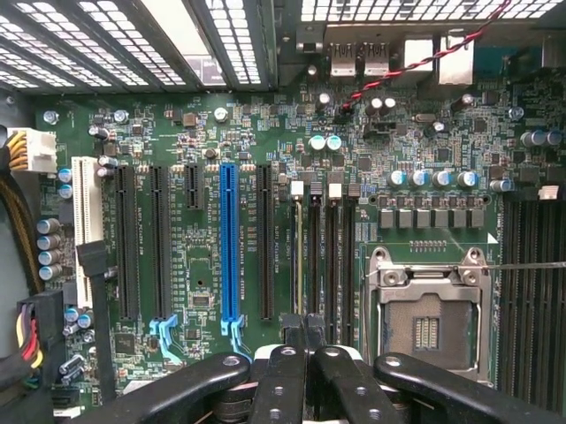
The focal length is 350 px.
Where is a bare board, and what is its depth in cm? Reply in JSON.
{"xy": [204, 264], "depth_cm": 21.0}
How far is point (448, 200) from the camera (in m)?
0.205
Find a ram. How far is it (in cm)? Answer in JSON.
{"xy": [298, 256], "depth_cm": 20.6}
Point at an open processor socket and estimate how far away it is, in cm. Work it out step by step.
Location: (425, 321)
Opposite edges: (370, 315), (490, 316)
Span in the image = sqrt((490 - 370)^2 + (316 - 315)^2) = 120 px
True span: about 7.3 cm
Distance from the camera = focal length * true span / span in the image = 350 * 7.3 / 120 = 21.3 cm
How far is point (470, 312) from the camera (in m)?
0.207
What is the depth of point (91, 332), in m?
0.212
